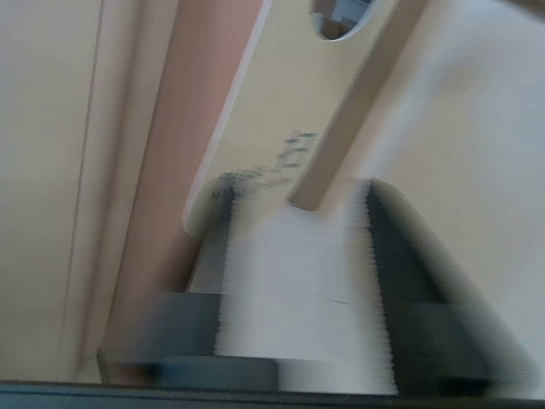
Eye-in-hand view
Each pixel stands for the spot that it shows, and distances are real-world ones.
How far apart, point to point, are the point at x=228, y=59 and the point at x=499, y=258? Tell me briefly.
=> It comes to 33.1 cm.
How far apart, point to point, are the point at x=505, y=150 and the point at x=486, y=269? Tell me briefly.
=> It comes to 5.0 cm.
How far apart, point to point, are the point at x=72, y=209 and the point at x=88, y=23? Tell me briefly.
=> It comes to 30.2 cm.
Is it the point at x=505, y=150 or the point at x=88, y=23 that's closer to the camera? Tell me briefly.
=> Should be the point at x=505, y=150.
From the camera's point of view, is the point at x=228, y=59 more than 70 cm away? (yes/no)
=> No
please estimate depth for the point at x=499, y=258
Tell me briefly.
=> It's about 15.0 cm away.
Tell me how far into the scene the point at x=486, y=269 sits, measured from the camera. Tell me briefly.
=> It's 15.4 cm away.
